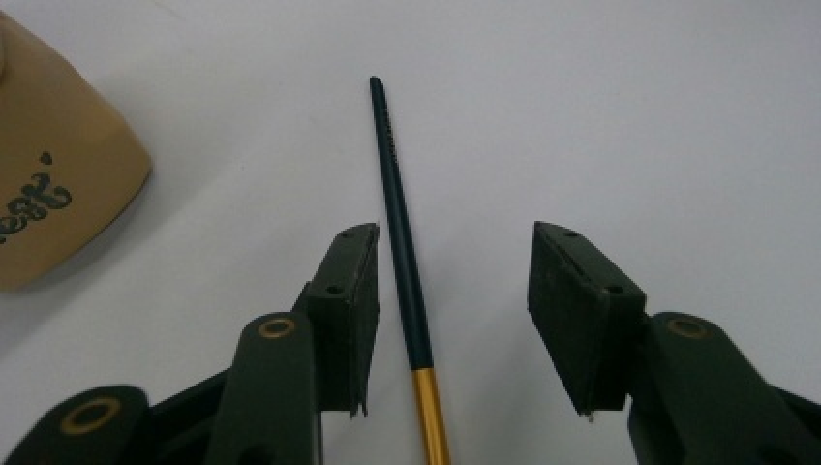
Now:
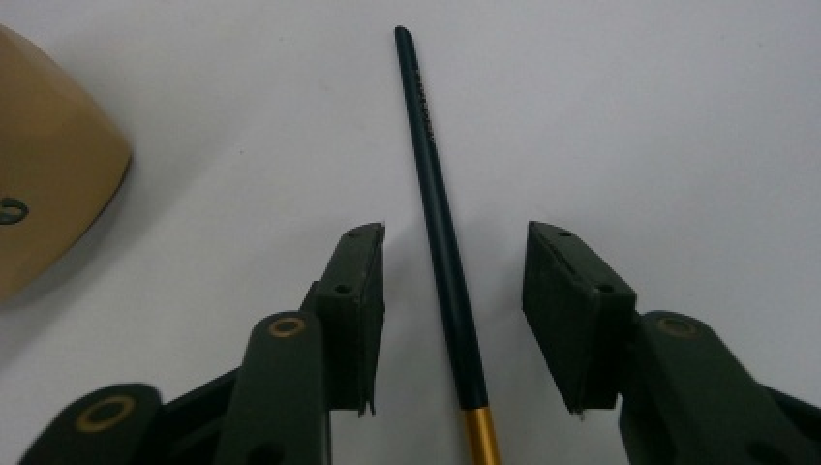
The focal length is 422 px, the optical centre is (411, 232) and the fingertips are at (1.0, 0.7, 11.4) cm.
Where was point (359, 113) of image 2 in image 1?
[339, 140]
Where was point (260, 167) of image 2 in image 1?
[258, 180]
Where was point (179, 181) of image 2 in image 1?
[189, 188]
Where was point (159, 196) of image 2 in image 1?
[172, 200]
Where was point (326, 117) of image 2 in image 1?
[313, 142]
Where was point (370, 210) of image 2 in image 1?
[349, 216]
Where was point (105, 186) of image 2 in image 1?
[128, 190]
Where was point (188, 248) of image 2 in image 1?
[193, 244]
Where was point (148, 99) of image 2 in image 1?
[169, 125]
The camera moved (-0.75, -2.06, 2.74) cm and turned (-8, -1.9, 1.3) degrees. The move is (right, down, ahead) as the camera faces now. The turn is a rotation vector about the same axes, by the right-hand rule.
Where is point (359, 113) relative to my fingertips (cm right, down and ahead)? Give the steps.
Match in image 1: (339, 140)
Lens distortion: small
Corrected for the turn = (339, 140) rotated by (8, 1.9, -1.3) degrees = (348, 78)
Disparity in y = 78 − 113 = -35 px
Pixels from centre = 78 − 232 = -154 px
Depth = (focal length × move down − pixels from centre × move ahead) ÷ disparity = (422 × (-2.06) − (-154) × 2.74) ÷ (-35) = (-869.32 − (-421.96)) ÷ (-35) = -447.36 ÷ (-35) = 12.8 cm
Right of the camera = (x − centre x) × depth ÷ focal length = (359 − 411) × 12.8 ÷ 422 = -1.6 cm
Down from the camera = (y − centre y) × depth ÷ focal length = (113 − 232) × 12.8 ÷ 422 = -3.6 cm
Offset = (right, down, depth) − fingertips = (-1.6, -3.6, 12.8) − (1.0, 0.7, 11.4) = (-2.6, -4.3, 1.4) cm
Is that point where the fingertips would close? no
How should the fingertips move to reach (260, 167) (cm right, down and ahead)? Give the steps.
Match in image 1: (258, 180)
Lens distortion: small
Corrected for the turn = (258, 180) rotated by (8, 1.9, -1.3) degrees = (268, 123)
Disparity in y = 123 − 167 = -44 px
Pixels from centre = 123 − 232 = -109 px
Depth = (focal length × move down − pixels from centre × move ahead) ÷ disparity = (422 × (-2.06) − (-109) × 2.74) ÷ (-44) = (-869.32 − (-298.66)) ÷ (-44) = -570.66 ÷ (-44) = 13.0 cm
Right of the camera = (x − centre x) × depth ÷ focal length = (260 − 411) × 13.0 ÷ 422 = -4.7 cm
Down from the camera = (y − centre y) × depth ÷ focal length = (167 − 232) × 13.0 ÷ 422 = -2.0 cm
Offset = (right, down, depth) − fingertips = (-4.7, -2.0, 13.0) − (1.0, 0.7, 11.4) = (-5.7, -2.7, 1.6) cm
Is that point where the fingertips would close? no
